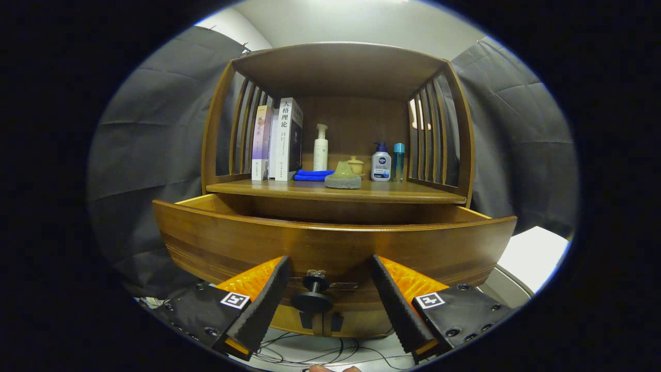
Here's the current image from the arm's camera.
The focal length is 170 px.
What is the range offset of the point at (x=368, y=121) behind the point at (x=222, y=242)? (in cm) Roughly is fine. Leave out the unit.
42
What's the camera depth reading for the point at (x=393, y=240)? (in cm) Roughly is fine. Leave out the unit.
14
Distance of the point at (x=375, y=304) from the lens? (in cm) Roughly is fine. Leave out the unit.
15
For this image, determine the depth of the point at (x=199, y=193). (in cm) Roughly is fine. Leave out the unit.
68
